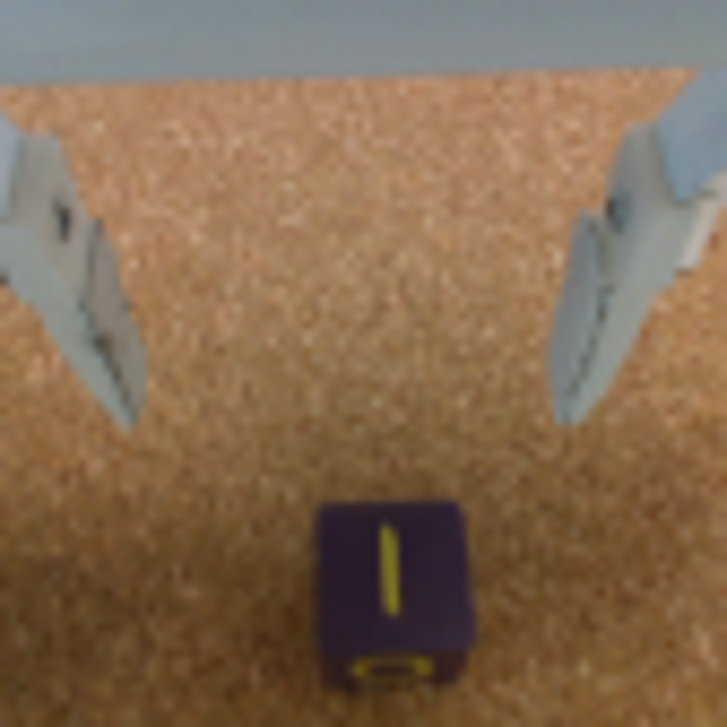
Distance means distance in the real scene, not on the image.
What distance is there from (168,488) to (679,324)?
160 mm

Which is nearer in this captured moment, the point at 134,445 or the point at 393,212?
the point at 134,445

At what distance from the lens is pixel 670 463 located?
25.6 cm

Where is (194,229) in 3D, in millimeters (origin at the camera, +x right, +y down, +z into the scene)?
(-58, -45, 299)

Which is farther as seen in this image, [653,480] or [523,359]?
[523,359]

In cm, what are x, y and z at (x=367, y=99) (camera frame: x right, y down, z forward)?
(-0.2, -9.6, 33.1)

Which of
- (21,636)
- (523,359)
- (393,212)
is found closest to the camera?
(21,636)

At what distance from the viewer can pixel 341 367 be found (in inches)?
10.72

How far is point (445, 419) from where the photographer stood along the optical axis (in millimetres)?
263

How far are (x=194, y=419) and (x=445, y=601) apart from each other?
0.099 metres

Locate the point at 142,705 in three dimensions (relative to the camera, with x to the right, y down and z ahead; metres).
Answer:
(-0.056, 0.083, 0.223)

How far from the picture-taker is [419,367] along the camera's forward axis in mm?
272

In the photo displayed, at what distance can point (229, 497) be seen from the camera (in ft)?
0.822

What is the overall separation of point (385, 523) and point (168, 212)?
14.7cm

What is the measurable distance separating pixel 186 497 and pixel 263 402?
3.6 cm

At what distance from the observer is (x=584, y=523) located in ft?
0.810

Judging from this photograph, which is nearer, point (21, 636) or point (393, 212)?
point (21, 636)

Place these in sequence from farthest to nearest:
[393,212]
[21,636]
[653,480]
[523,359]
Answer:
[393,212]
[523,359]
[653,480]
[21,636]

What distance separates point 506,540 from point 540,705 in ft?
0.137

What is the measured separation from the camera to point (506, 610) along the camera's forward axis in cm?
23.5

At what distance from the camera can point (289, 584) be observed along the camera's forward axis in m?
0.238

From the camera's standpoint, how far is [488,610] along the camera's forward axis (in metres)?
0.235

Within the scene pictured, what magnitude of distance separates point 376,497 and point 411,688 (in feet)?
0.167
